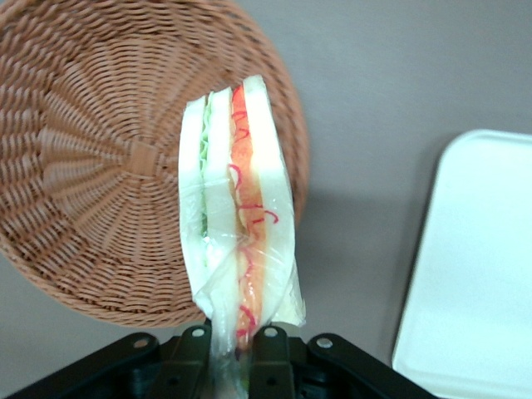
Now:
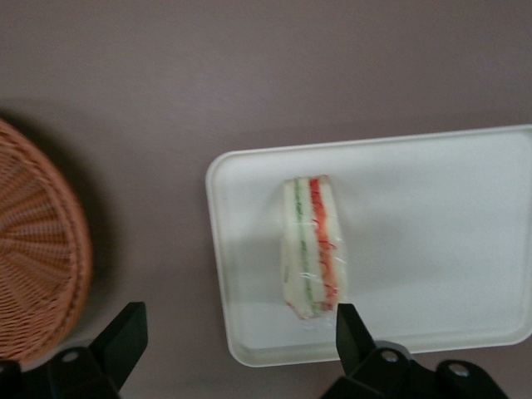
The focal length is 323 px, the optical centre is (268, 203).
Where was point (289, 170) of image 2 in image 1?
out of view
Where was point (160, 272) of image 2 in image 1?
[338, 253]
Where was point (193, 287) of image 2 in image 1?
[370, 280]
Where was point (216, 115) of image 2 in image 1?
[473, 83]
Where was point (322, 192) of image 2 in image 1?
out of view
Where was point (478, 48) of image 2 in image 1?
out of view
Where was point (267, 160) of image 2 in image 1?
[517, 150]
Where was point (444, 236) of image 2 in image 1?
out of view
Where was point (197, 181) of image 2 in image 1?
[421, 157]
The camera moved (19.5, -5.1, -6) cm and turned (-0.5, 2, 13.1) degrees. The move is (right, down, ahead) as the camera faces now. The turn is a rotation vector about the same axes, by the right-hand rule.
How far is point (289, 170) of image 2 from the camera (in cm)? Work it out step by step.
Same point in image 1: out of view, so can't triangulate
Depth by eye ≈ 35.4 cm
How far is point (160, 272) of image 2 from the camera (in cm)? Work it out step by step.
Same point in image 1: (338, 253)
Lens distortion: small
Without the rotation = (338, 253) rotated by (0.5, -2, -13.1) degrees = (335, 234)
Parallax in x = 335 − 160 = 175 px
Pixels from centre = 335 − 268 = 67 px
Depth = (focal length × move right − pixels from centre × move ahead) ÷ parallax = (323 × 19.5 − 67 × (-6)) ÷ 175 = (6298.5 − (-402)) ÷ 175 = 6700.5 ÷ 175 = 38.3 cm
